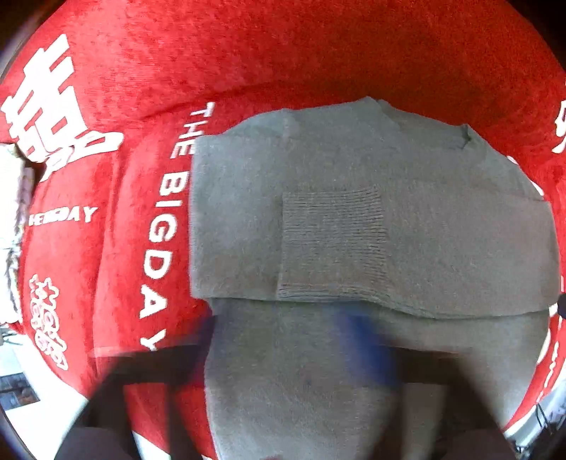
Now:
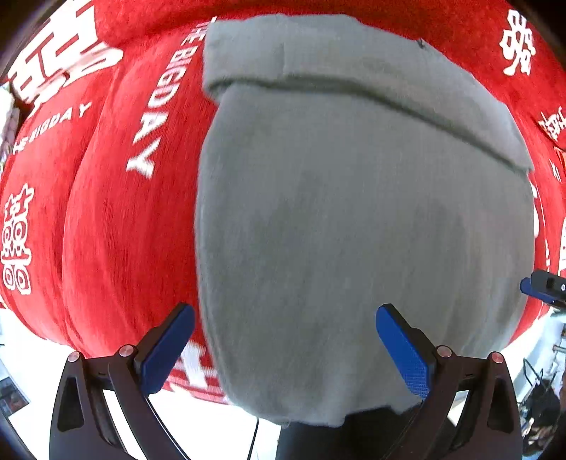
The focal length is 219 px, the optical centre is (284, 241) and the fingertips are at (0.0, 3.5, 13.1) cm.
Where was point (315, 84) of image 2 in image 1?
[314, 301]
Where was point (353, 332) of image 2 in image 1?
out of view
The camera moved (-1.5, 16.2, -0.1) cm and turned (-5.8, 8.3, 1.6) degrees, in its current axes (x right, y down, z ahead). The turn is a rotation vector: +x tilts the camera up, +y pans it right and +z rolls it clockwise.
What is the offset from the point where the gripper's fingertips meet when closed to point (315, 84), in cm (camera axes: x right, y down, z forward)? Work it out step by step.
In image 1: (314, 301)
Lens distortion: too large to triangulate
Estimated depth ≈ 16.1 cm
Right of the camera ≈ 2.8 cm
Down from the camera ≈ -14.3 cm
Offset = (right, down, depth) - fingertips = (2.8, -14.3, 16.1) - (0.0, 3.5, 13.1) = (2.8, -17.8, 3.0) cm
Would closing now pinch that exact spot? no
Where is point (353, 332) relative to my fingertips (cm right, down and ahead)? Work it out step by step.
In image 1: out of view, so can't triangulate
Estimated depth ≈ 14.6 cm
Right of the camera ≈ 5.1 cm
Down from the camera ≈ 6.8 cm
Offset = (right, down, depth) - fingertips = (5.1, 6.8, 14.6) - (0.0, 3.5, 13.1) = (5.1, 3.3, 1.5) cm
Would closing now pinch that exact spot? no
